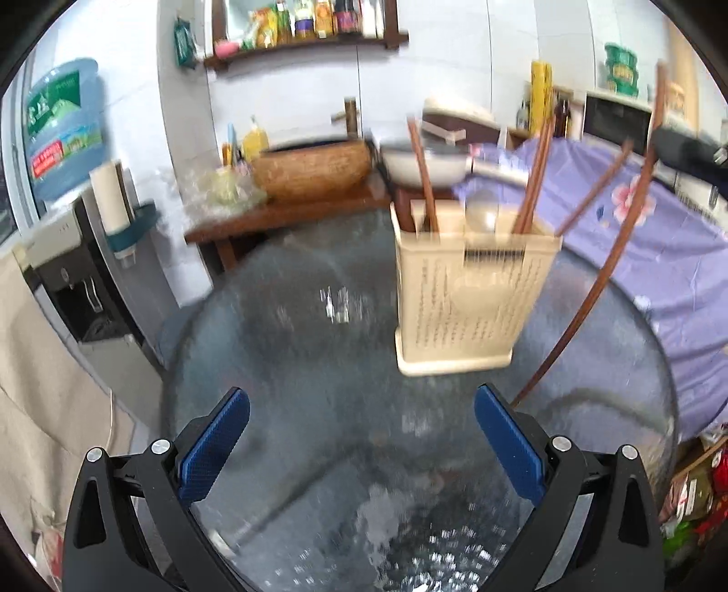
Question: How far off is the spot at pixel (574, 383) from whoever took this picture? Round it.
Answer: The camera is 0.25 meters from the spot at pixel (574, 383).

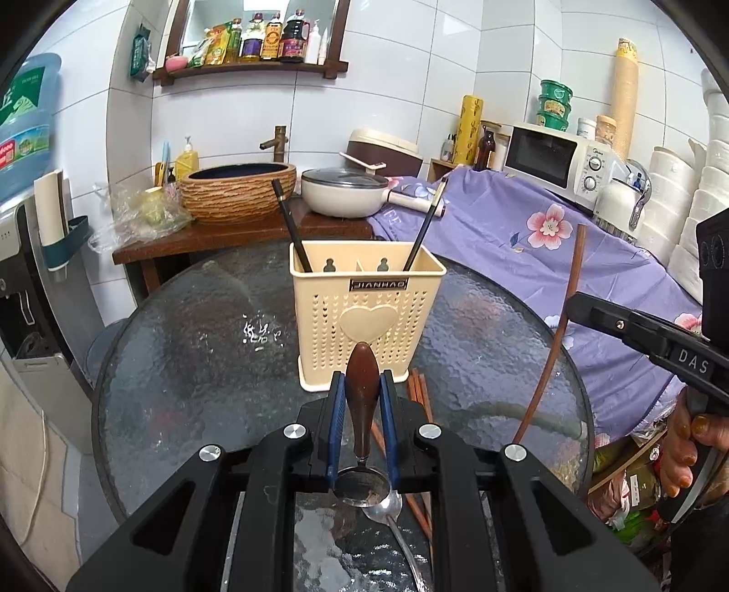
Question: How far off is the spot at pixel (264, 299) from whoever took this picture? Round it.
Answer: The camera is 0.45 meters from the spot at pixel (264, 299).

